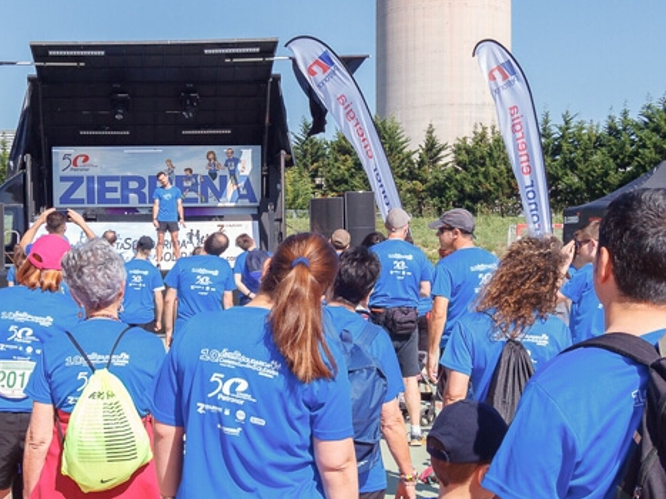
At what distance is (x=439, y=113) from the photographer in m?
50.3

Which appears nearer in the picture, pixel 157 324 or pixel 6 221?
pixel 157 324

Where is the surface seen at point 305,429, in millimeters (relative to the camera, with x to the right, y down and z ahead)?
(-71, 455, 2732)

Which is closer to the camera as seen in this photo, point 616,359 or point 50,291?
point 616,359

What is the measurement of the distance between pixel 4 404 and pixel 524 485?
9.62 ft

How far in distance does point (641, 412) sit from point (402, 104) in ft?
163

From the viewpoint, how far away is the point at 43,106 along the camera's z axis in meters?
15.2

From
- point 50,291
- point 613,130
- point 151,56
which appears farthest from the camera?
point 613,130

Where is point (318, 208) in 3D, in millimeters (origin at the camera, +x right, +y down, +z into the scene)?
(-215, -557, 14961)

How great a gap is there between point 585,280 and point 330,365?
3.74 meters

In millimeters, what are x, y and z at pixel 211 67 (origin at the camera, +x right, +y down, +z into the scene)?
(-1725, -2572, 15236)

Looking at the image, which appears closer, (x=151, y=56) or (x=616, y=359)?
(x=616, y=359)

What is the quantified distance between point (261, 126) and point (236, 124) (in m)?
0.39

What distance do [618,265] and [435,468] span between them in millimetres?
806

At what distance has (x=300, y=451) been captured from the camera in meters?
2.73

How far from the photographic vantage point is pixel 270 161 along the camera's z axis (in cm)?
1627

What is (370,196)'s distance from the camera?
45.6 feet

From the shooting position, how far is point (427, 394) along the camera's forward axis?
33.4 ft

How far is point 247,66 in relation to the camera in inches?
598

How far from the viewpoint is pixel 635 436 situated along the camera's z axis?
1.81 m

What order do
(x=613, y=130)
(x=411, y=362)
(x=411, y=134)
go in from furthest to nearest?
(x=411, y=134)
(x=613, y=130)
(x=411, y=362)

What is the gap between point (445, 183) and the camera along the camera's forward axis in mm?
42855

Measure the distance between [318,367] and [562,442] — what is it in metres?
0.96
